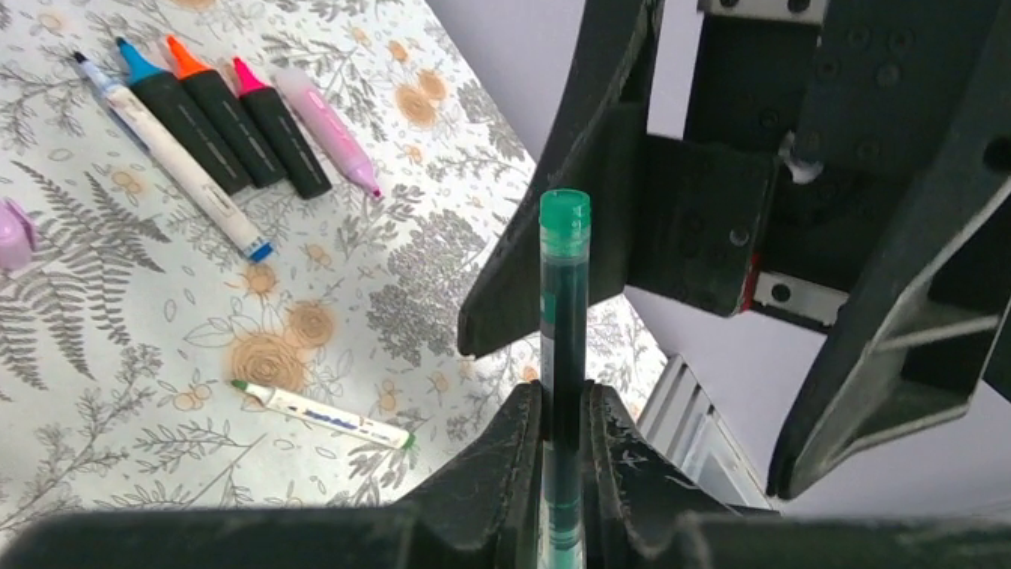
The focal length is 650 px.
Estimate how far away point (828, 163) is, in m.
0.168
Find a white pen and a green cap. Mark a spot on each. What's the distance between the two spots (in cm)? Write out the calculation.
White pen: pixel (146, 130), depth: about 34.6 cm
Green cap: pixel (563, 202), depth: about 12.2 cm
Difference in the image plane: about 24.4 cm
Depth difference = 34.6 - 12.2 = 22.4 cm
Distance = sqrt(difference in the image plane^2 + depth difference^2) = sqrt(24.4^2 + 22.4^2) = 33.1 cm
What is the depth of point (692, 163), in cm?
19.2
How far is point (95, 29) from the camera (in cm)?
35.9
